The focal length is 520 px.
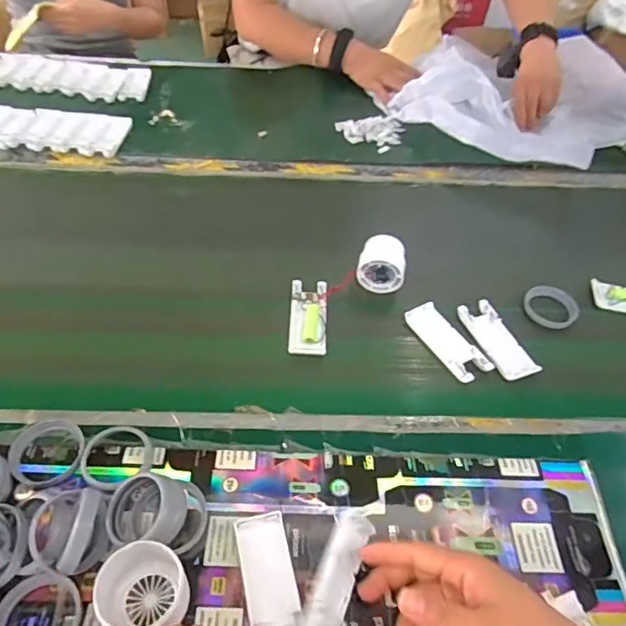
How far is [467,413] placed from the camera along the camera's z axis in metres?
0.53

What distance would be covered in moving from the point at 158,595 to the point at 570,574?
32.6 cm

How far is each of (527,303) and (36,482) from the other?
540 millimetres

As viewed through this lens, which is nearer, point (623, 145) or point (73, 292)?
point (73, 292)

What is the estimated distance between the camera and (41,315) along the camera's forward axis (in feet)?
2.14

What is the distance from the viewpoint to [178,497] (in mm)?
414

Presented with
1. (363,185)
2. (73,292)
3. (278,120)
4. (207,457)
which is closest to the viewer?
(207,457)

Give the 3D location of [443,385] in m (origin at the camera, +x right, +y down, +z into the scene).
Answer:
(0.137, 0.076, 0.545)

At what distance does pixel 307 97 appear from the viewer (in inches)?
35.29

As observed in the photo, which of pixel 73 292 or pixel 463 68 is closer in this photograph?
pixel 73 292

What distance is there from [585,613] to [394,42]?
7.675ft

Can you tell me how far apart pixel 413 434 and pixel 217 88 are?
72.7 centimetres

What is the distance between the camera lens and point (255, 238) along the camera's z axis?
73.9 centimetres

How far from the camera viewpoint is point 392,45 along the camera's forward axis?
7.472 feet

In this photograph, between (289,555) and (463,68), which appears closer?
(289,555)

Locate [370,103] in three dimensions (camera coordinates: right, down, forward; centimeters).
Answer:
(10.1, -36.4, 90.7)

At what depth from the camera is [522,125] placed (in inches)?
34.11

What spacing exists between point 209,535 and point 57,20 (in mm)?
1041

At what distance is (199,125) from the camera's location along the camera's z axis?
85.1cm

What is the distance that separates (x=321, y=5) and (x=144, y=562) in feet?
3.15

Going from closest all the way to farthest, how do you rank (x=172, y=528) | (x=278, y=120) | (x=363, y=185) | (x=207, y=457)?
1. (x=172, y=528)
2. (x=207, y=457)
3. (x=363, y=185)
4. (x=278, y=120)

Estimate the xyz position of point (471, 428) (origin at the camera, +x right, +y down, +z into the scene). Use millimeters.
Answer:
(153, 111, 501)

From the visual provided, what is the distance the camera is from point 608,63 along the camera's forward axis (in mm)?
865
